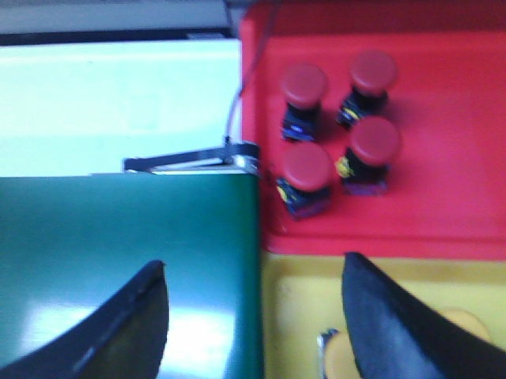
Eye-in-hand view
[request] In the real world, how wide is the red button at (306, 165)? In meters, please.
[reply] 0.036 meters.
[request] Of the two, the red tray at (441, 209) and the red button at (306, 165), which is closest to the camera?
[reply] The red button.
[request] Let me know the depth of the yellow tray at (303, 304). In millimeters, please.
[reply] 321 millimeters.
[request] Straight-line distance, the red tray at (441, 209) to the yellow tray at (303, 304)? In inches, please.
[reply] 5.8 inches.
